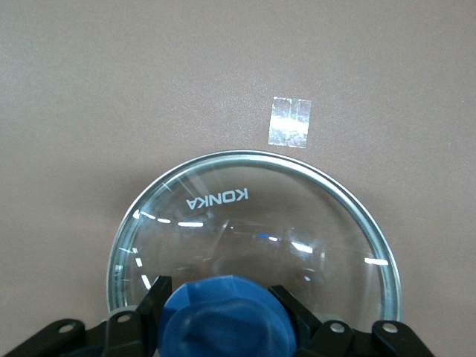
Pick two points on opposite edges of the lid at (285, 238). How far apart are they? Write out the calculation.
Actual span ~ 15.8 cm
Edge pixels: (121, 225), (388, 247)
Span in pixels = sqrt((388 - 121)**2 + (247 - 225)**2) = 268 px
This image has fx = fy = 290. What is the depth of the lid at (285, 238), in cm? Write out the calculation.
Depth = focal length * actual span / span in pixels = 290 * 15.8 / 268 = 17.1 cm
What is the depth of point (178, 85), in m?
0.18
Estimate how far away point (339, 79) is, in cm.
17.8
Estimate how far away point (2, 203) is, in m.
0.19
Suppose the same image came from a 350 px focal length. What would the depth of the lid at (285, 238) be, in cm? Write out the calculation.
Depth = focal length * actual span / span in pixels = 350 * 15.8 / 268 = 20.6 cm
